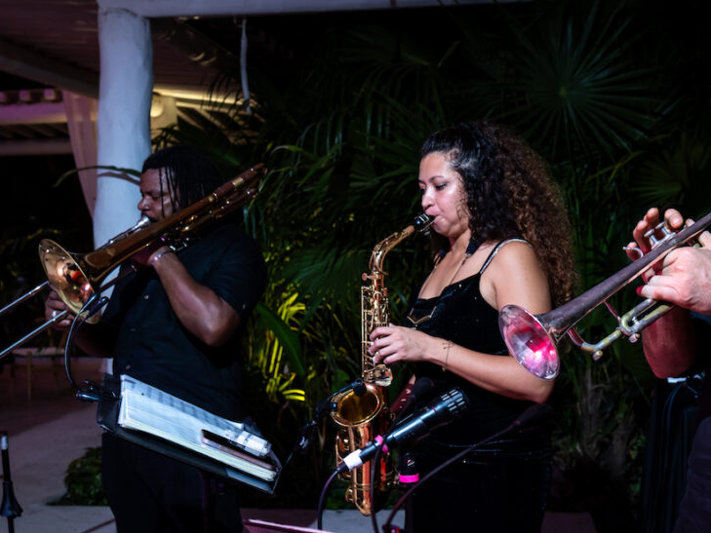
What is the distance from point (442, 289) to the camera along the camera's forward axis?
7.44ft

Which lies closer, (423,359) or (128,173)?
(423,359)

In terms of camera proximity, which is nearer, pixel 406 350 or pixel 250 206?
pixel 406 350

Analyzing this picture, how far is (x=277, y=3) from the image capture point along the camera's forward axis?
4.80 meters

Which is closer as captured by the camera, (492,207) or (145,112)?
(492,207)

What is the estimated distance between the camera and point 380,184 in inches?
163

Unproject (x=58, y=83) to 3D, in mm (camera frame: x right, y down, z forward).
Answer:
(-2539, -1567, 6619)

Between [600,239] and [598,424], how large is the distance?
3.90 feet

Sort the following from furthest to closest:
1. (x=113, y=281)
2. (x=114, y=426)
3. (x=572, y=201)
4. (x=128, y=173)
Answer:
(x=128, y=173), (x=572, y=201), (x=113, y=281), (x=114, y=426)

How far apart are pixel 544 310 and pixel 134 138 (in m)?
3.53

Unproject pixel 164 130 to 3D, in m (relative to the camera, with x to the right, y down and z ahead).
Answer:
(-1.22, -0.87, 4.91)

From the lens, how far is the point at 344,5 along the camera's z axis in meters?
4.77

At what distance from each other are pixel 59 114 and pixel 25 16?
3518mm

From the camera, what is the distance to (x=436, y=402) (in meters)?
1.42

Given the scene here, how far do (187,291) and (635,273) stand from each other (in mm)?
1344

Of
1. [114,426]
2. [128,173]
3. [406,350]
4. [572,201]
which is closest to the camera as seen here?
[114,426]

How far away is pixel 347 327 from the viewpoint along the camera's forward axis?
4713 mm

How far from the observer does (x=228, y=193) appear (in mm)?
2540

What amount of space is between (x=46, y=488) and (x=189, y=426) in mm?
4501

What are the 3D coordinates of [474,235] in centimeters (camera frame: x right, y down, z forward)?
(35, -9, 223)

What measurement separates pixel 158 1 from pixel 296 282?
203cm

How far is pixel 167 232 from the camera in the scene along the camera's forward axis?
7.80 ft

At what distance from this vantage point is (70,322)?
2.64 meters
